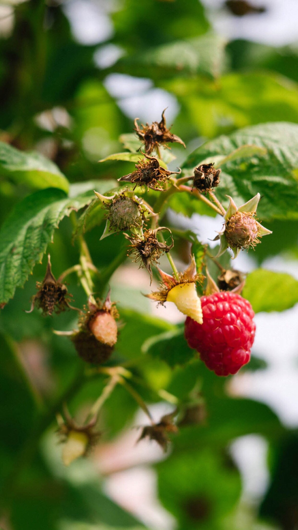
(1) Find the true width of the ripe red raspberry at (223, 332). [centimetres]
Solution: Something like 1.9 centimeters.
